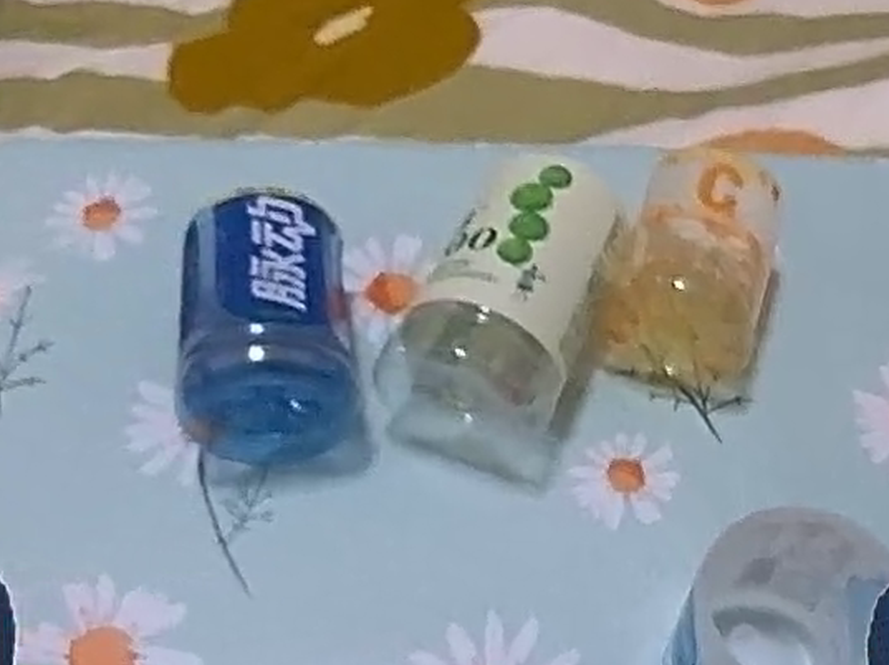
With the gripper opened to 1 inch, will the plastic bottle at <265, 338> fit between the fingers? no
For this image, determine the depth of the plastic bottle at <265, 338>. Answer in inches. about 13.5 inches
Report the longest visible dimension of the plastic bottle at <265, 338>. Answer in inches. about 4.1 inches
